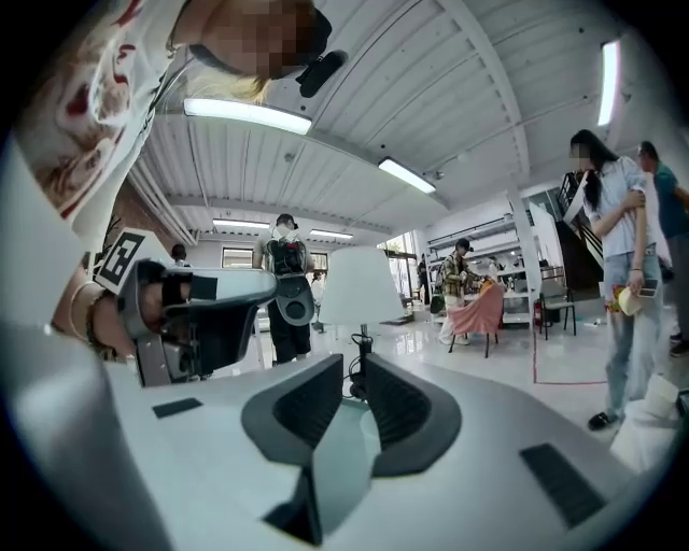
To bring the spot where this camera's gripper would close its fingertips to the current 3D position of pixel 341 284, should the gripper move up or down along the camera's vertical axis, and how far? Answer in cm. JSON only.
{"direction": "up", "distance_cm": 2.9}

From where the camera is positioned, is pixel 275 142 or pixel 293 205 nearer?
pixel 275 142

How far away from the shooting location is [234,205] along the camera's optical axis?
2.73 m

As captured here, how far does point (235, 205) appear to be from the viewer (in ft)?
8.98

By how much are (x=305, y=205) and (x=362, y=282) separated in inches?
138.24

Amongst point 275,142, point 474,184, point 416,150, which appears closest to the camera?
point 275,142

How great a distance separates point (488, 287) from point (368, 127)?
2414 millimetres

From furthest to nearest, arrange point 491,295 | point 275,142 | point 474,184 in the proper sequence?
point 474,184, point 275,142, point 491,295

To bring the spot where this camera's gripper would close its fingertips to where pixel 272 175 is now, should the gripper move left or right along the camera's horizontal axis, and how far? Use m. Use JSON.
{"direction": "left", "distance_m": 1.287}

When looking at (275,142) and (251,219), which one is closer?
(275,142)

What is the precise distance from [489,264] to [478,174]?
1754mm

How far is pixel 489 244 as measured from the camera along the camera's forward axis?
5571 millimetres

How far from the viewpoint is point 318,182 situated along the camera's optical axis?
8.754ft

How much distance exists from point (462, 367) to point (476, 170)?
327.3cm

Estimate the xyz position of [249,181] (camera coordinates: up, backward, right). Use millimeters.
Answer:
(1608, -2334, -1756)

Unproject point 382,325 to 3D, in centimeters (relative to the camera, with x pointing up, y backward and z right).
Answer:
(-143.3, -430.3, 89.5)

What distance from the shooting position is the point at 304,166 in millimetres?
2229

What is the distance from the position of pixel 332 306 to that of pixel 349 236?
4216 mm

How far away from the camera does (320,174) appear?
97.62 inches

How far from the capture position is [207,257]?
3.85 meters

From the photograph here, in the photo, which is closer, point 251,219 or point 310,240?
point 251,219

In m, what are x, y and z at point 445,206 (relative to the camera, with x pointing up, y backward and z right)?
(1.601, -3.364, 2.246)

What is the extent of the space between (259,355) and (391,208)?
12.976 feet

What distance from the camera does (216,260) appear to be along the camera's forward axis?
4022mm

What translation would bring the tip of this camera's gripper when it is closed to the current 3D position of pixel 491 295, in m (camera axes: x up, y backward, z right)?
(-0.198, -1.400, 1.625)

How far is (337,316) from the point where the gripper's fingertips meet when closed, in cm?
22.5

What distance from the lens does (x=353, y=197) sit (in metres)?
3.23
